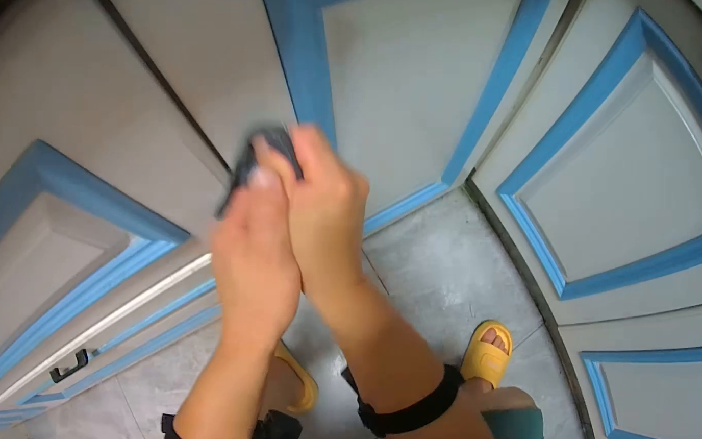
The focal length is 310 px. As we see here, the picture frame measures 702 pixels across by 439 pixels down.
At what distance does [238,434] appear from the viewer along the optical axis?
174mm

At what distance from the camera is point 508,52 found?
0.276 metres

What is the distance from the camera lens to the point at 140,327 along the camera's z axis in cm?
35.9

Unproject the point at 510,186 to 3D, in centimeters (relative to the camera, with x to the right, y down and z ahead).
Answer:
(31.3, -7.1, 55.3)

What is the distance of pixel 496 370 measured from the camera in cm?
58.5

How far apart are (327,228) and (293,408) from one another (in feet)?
1.847

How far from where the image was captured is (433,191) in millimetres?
579

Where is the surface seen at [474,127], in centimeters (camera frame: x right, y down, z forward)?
(17.7, -13.3, 40.9)

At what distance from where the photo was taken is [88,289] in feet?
0.685

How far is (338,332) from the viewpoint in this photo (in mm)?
207

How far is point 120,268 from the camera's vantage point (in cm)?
21.8

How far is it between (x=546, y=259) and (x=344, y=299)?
0.503 m

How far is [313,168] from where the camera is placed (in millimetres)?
193

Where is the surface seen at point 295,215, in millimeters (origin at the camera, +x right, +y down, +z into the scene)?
(-35, -2, 194)
